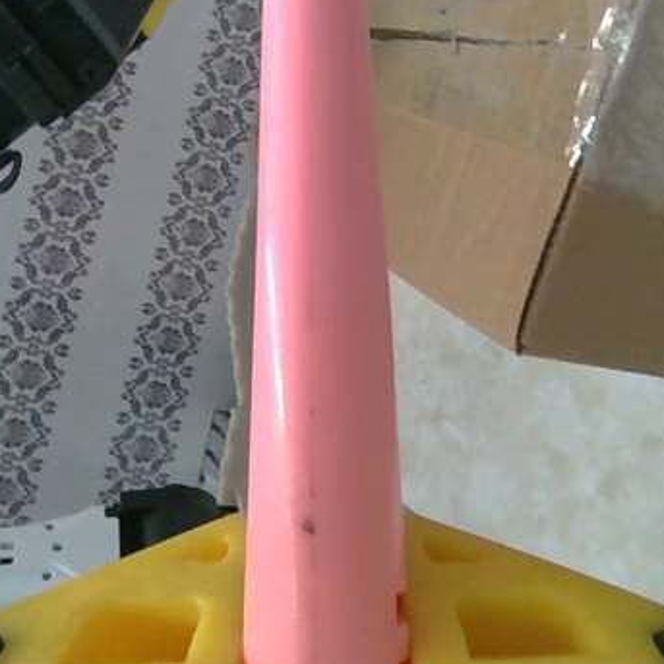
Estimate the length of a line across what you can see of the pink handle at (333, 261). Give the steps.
Real span ≈ 1.2 cm
Opposite edges: (258, 260), (386, 263)
Span in the image = √((386 - 258)² + (263 - 260)²) = 128 px
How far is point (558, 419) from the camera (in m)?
0.372
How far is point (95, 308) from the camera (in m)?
0.785
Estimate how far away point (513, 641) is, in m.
0.072
